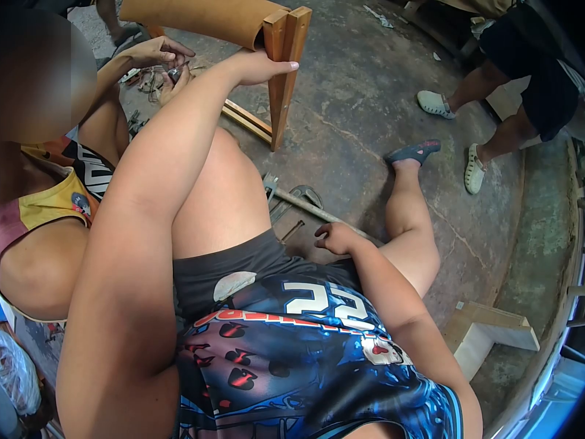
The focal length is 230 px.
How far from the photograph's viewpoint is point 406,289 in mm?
396

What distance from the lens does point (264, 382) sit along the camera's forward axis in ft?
0.491

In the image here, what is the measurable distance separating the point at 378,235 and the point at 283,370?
0.753m

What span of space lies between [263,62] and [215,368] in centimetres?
39.3

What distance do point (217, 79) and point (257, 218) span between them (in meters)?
0.230

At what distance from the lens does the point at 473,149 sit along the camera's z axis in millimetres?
891

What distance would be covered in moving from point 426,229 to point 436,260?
104 mm

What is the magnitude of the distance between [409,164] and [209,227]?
80.1cm

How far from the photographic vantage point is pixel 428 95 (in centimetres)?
87.8

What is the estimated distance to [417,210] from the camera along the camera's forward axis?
634 millimetres

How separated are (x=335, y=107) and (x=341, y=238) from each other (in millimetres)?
627

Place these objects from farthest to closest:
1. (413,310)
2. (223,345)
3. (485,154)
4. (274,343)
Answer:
1. (485,154)
2. (413,310)
3. (274,343)
4. (223,345)

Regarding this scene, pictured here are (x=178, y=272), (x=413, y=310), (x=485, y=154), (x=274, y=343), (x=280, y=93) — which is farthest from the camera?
(x=485, y=154)

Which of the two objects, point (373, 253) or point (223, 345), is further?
point (373, 253)

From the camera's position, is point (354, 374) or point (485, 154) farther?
point (485, 154)

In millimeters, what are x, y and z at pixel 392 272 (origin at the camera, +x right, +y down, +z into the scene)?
(213, 111, 437)

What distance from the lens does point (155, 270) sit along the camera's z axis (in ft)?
0.597

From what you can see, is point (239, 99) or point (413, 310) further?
point (239, 99)

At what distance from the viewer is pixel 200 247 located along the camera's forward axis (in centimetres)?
30.4

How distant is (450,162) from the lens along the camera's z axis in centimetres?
91.9

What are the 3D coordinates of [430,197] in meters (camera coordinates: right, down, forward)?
(0.636, -0.103, 0.890)

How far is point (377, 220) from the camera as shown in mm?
848

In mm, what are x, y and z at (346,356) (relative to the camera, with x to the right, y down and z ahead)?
(65, 155, 219)
